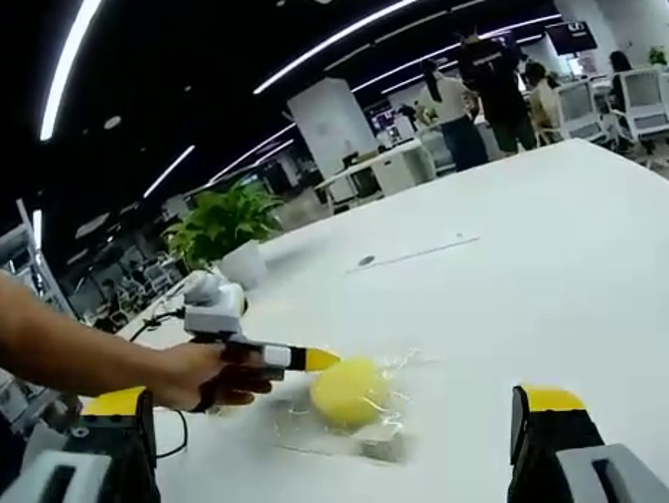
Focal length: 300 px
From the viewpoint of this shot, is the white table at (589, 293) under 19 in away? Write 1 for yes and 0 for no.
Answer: 1
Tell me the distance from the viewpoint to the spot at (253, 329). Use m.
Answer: 0.608 m
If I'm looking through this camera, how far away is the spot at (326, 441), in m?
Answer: 0.264 m
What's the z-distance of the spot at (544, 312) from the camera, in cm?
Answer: 27.3 cm
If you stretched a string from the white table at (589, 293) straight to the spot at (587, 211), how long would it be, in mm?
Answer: 228 mm
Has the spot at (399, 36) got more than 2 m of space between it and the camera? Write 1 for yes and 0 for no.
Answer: 1
